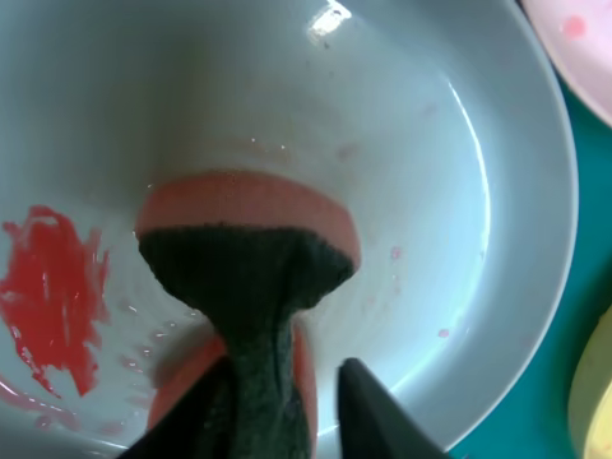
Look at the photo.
Which lies at a shorter distance from the camera: the spot at (x=502, y=109) or the spot at (x=590, y=172)?
The spot at (x=502, y=109).
Range to the spot at (x=51, y=101)? Roughly is fine.
9 cm.
What is the depth value of the spot at (x=245, y=52)? Roughly is fine.
9 cm.
Range to the spot at (x=269, y=378)? Roughly is fine.
10 cm.
Distance from camera to the spot at (x=425, y=133): does it exceed 7.6 cm? Return a boolean.
True
Camera-to-spot at (x=578, y=130) range? Roughly is fine.
12 cm.
